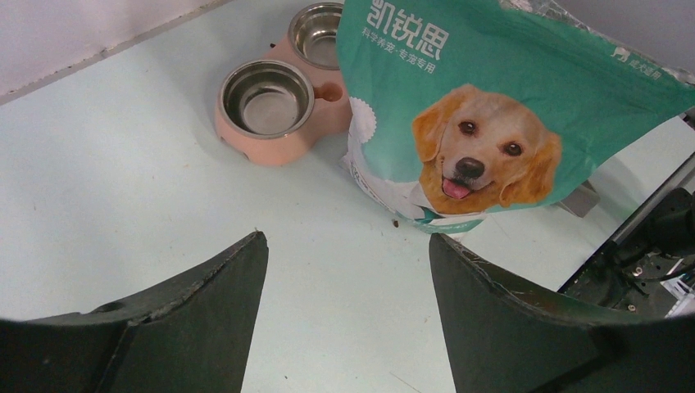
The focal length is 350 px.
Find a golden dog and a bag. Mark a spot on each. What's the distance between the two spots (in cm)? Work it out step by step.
Golden dog: pixel (488, 149), depth ≈ 26.8 cm
Bag: pixel (502, 98), depth ≈ 24.1 cm
Offset across the image ≈ 3.1 cm
Depth offset = 26.8 - 24.1 = 2.7 cm
Total distance = √(offset across the image² + depth offset²) = √(3.1² + 2.7²) = 4.1 cm
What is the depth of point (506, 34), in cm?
21.1
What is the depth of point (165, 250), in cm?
47.0
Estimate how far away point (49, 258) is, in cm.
45.1
